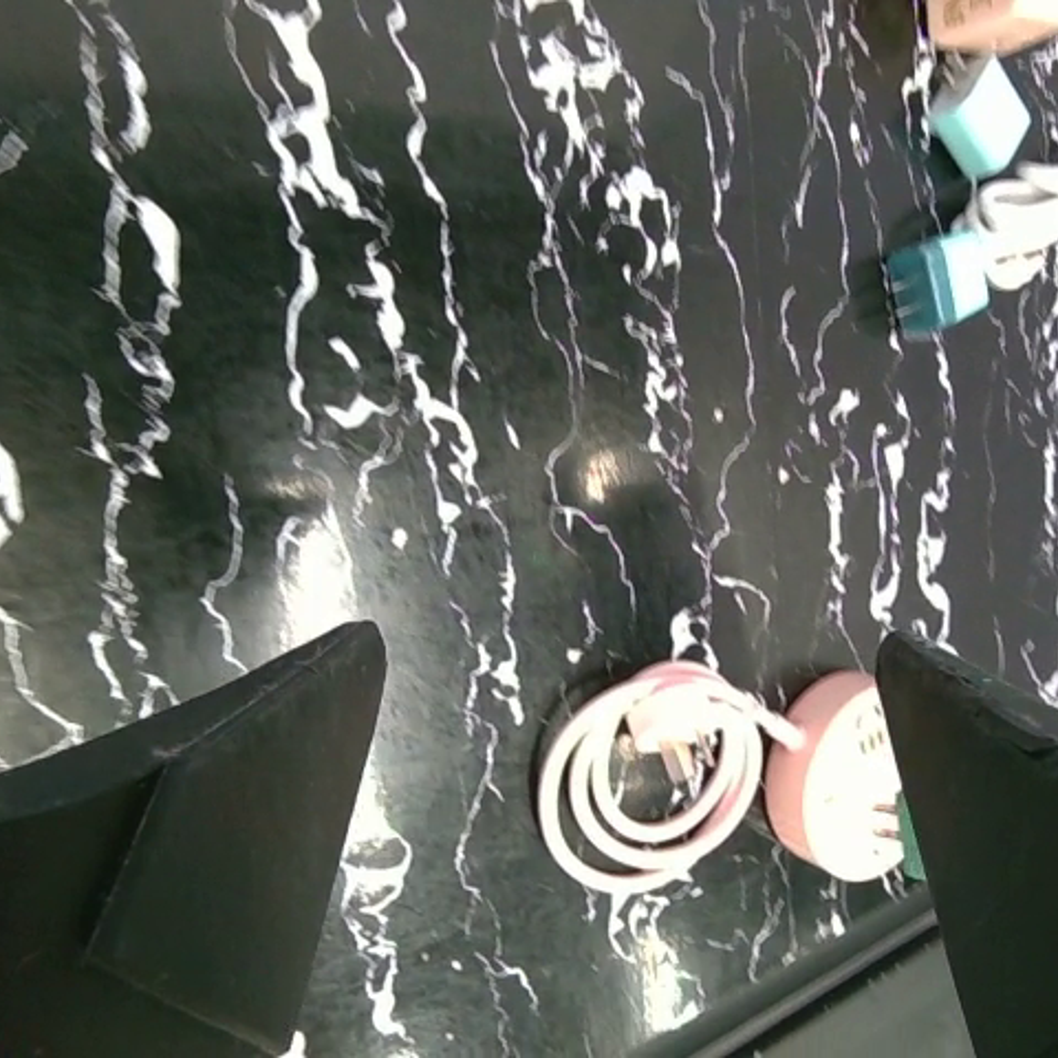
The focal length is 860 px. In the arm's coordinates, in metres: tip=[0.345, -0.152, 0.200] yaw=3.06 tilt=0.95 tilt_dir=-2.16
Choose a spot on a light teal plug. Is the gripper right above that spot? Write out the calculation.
Light teal plug: pixel (979, 115)
Where the gripper would land: (338, 556)
Error right in the image ≈ 0.310 m
Error up in the image ≈ 0.214 m
Image right, in the arm's axes = (cos(yaw), sin(yaw)) = (cos(3.06), sin(3.06)) = (-0.997, 0.082)
Image up, in the arm's axes = (-sin(yaw), cos(yaw)) = (-0.082, -0.997)
Move = error right · image right + error up · image up = 0.310 · (-0.997, 0.082) + 0.214 · (-0.082, -0.997) = (-0.327, -0.188) m
New position = tip + move = (0.345, -0.152) + (-0.327, -0.188) = (0.018, -0.340) m
Length of the move = √((-0.327)² + (-0.188)²) = 0.377 m
Lined up (within 0.02 m)? 0.377 ≥ 0.02, so no
